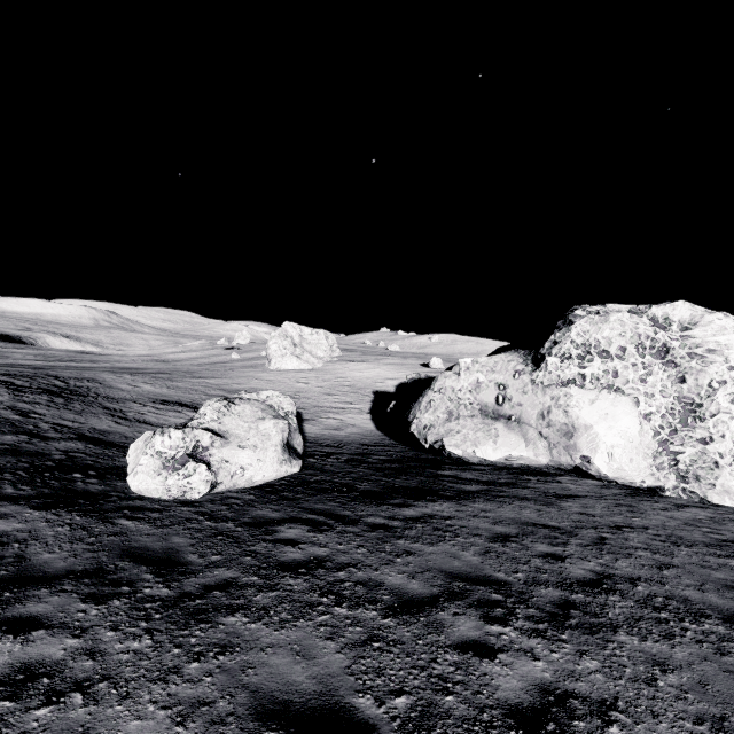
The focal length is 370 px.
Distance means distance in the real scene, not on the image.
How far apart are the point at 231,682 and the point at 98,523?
17.4 ft

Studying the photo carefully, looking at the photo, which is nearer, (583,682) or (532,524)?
(583,682)

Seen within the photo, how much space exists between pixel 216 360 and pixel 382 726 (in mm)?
81437

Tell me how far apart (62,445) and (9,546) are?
329 inches

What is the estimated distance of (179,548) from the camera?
22.6 feet

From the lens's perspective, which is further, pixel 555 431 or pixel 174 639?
pixel 555 431

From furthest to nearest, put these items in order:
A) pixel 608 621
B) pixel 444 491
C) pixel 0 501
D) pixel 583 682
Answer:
pixel 444 491, pixel 0 501, pixel 608 621, pixel 583 682

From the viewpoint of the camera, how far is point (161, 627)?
474cm

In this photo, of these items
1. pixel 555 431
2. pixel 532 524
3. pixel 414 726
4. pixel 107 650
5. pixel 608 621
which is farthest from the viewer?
pixel 555 431

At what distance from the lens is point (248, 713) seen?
3705 millimetres

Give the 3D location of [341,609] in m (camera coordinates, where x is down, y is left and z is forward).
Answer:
(3.69, 0.39, 5.59)

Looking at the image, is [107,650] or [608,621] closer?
[107,650]

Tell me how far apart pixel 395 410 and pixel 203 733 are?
2373 cm

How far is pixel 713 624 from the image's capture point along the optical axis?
6176 millimetres

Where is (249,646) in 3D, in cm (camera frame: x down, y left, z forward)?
(350, 147, 460)

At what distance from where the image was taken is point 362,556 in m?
7.35

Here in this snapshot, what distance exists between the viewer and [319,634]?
496cm

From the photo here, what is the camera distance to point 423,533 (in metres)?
8.84

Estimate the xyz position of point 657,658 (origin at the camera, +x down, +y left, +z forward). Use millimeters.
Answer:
(4126, -4109, 5188)

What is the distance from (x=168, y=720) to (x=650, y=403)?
15.3 metres

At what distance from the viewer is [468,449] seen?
52.7ft

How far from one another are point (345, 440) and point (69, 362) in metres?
69.2

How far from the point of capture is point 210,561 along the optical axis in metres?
6.56
